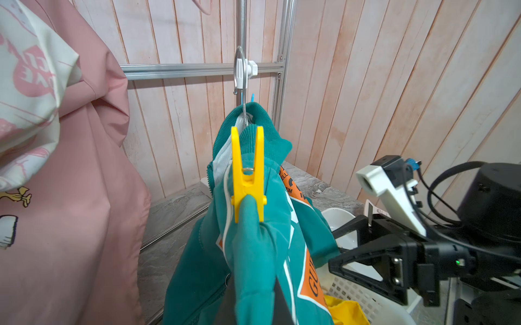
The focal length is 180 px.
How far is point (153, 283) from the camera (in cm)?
39.8
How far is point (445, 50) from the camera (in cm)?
46.3
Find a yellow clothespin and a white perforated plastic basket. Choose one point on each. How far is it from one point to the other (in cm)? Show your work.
Yellow clothespin: at (248, 184), depth ≈ 9.7 cm
White perforated plastic basket: at (384, 312), depth ≈ 31.0 cm
Difference in the image plane ≈ 31.6 cm
Depth difference = 31.0 - 9.7 = 21.3 cm
Total distance = √(difference in the image plane² + depth difference²) = √(31.6² + 21.3²) = 38.1 cm
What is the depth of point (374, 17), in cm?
54.0
